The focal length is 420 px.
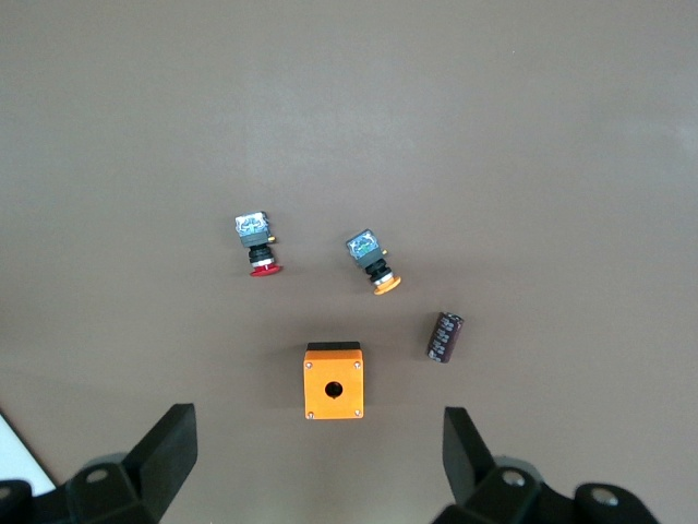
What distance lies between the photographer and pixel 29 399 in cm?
57.3

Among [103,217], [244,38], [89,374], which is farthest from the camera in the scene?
[89,374]

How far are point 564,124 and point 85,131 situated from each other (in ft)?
1.951

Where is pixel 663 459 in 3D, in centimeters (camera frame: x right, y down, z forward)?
(46.2, 28.9, 62.0)

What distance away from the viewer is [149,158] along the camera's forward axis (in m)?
0.520

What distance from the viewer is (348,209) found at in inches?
21.24

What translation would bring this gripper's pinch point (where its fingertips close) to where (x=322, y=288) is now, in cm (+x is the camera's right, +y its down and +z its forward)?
(-2.8, -2.7, 39.4)

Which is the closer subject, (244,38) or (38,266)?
(244,38)

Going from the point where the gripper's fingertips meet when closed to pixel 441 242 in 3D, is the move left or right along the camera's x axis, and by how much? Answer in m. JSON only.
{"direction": "right", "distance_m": 0.127}

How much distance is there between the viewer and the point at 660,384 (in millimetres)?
598

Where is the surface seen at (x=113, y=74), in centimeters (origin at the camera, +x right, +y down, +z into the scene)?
(-28.5, -22.6, 50.1)

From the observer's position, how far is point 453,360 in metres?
0.582

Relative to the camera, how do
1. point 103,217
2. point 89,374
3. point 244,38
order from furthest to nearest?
point 89,374 > point 103,217 > point 244,38

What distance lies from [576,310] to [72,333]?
681 mm

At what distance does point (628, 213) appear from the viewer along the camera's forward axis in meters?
0.552

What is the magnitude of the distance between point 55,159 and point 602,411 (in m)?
0.809

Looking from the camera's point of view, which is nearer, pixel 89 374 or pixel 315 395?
pixel 315 395

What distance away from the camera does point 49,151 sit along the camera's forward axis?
51.5 centimetres

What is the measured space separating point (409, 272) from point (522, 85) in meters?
0.271

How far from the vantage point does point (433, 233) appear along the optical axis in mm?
548

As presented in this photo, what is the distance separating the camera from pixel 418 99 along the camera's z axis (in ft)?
1.698

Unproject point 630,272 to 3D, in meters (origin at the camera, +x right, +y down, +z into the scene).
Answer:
(0.378, 0.012, 0.566)

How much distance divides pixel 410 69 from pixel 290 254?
27.3cm

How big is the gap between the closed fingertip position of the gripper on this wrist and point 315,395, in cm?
37.0

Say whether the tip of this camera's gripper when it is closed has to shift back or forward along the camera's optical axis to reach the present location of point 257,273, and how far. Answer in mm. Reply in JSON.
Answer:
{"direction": "forward", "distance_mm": 360}

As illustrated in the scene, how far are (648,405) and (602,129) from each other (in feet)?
1.306

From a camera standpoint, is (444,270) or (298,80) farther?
(444,270)
